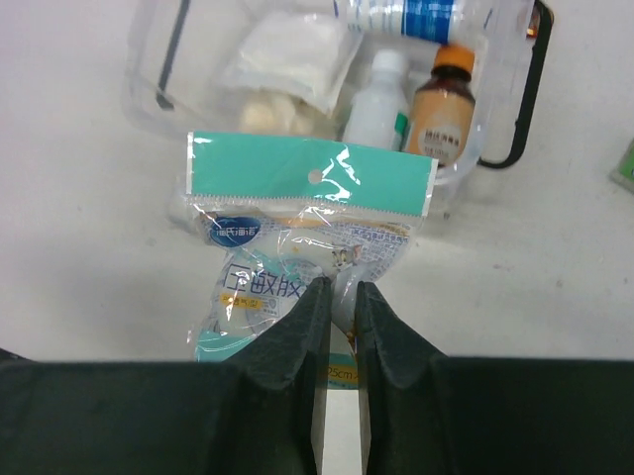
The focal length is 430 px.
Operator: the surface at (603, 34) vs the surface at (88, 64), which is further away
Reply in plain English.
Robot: The farther one is the surface at (88, 64).
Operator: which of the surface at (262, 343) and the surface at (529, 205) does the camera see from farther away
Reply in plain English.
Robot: The surface at (529, 205), it's more distant.
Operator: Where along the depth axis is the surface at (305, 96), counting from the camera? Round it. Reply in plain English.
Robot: It's roughly 31 cm from the lens.
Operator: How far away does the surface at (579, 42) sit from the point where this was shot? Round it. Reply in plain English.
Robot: I'd estimate 31 cm.
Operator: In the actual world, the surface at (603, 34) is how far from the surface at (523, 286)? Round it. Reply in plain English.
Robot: Just about 20 cm.
